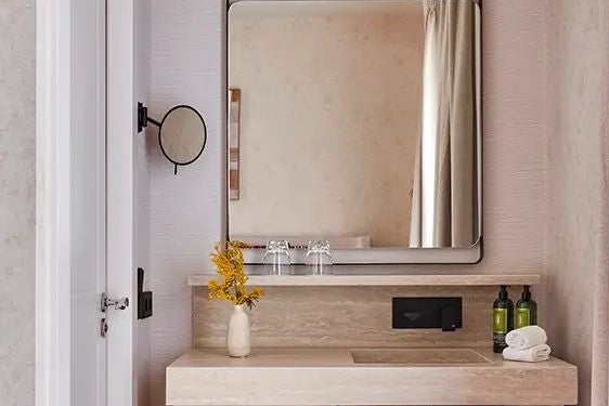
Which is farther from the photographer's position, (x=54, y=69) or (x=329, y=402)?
(x=329, y=402)

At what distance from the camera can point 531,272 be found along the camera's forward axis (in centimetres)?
315

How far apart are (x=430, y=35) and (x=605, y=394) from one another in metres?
1.49

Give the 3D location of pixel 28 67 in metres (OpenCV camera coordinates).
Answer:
(-0.58, -0.29, 2.14)

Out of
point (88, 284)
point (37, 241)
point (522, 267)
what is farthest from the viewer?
point (522, 267)

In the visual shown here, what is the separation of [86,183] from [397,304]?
3.63ft

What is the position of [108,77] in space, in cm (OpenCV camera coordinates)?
(-54, -35, 280)

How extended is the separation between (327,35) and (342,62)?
0.10m

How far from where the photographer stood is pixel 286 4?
3.17 m

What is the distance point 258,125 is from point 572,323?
113 cm

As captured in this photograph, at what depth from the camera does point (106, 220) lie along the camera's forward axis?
2.77 meters

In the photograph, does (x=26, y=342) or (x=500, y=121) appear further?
(x=500, y=121)

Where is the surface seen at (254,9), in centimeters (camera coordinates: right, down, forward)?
(-16, -61, 317)

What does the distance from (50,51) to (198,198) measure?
45.1 inches

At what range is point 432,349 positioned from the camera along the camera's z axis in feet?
10.1

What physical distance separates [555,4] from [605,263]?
4.23ft

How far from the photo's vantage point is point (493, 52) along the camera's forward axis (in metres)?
3.19

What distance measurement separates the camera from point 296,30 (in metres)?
3.17

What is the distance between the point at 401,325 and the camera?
3.12m

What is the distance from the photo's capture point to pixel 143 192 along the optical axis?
3.03 m

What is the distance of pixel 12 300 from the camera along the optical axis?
2114mm

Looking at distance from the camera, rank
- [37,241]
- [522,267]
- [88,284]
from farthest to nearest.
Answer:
[522,267]
[88,284]
[37,241]

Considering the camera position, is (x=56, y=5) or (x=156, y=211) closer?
(x=56, y=5)
